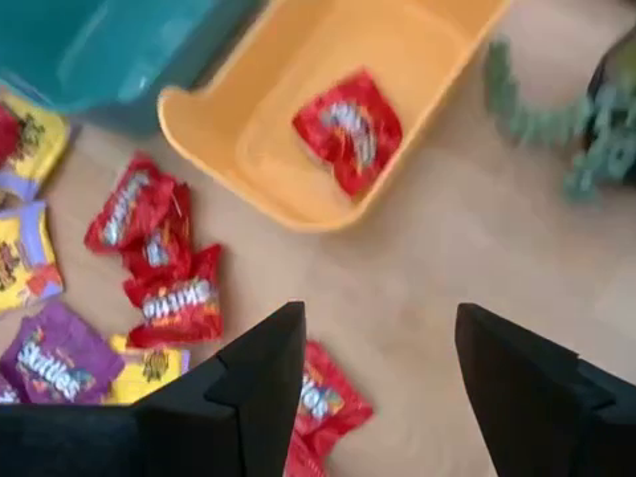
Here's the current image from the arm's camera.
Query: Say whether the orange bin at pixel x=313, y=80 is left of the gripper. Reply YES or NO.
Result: YES
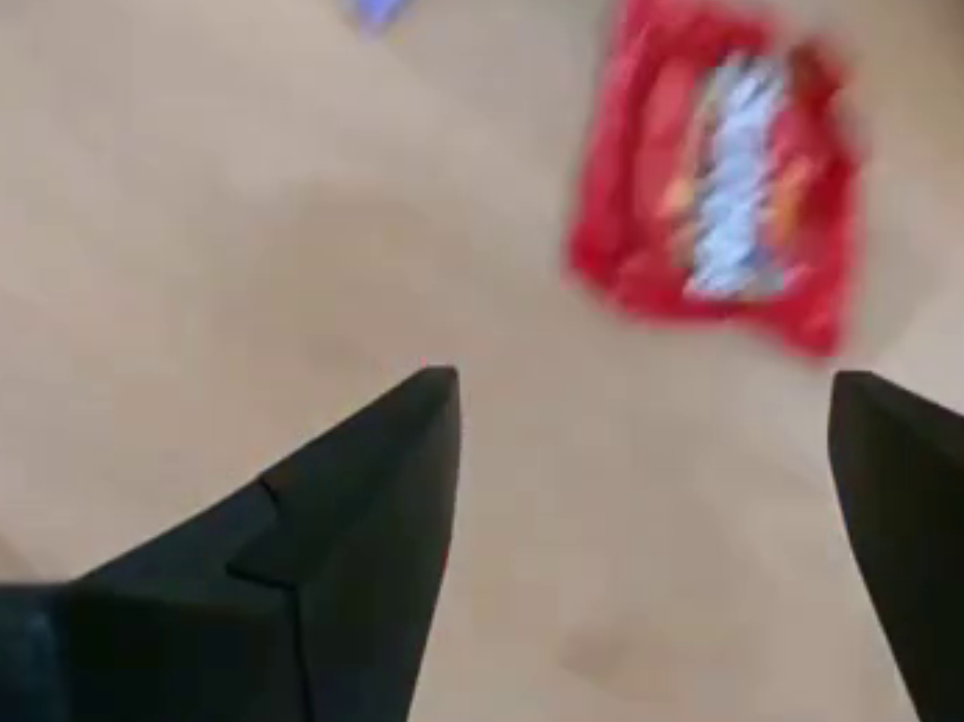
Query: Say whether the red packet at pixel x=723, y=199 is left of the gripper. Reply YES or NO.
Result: NO
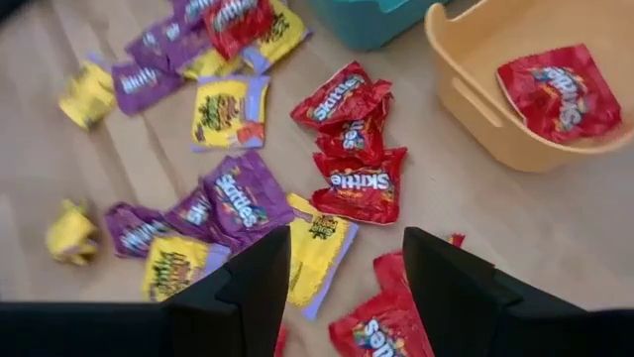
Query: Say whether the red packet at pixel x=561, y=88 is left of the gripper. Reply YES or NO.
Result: NO
